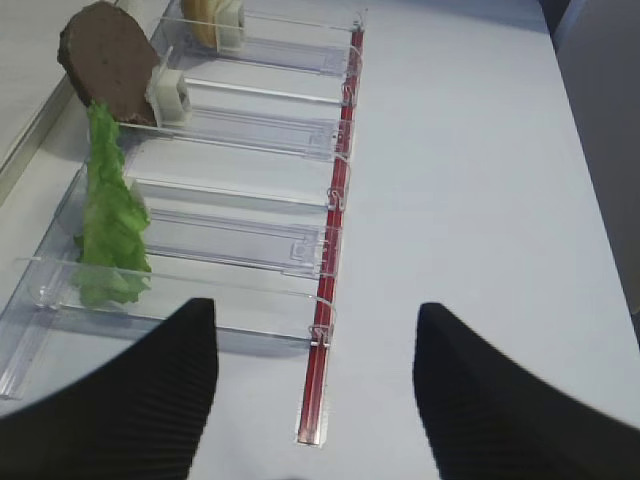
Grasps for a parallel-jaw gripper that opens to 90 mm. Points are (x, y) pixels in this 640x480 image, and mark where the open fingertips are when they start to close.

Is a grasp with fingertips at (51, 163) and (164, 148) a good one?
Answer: Yes

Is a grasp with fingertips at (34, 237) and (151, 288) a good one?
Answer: No

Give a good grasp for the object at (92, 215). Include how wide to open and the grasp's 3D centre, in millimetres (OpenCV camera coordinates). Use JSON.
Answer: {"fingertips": [[49, 200], [164, 168]], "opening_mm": 62, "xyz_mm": [-119, -23, 275]}

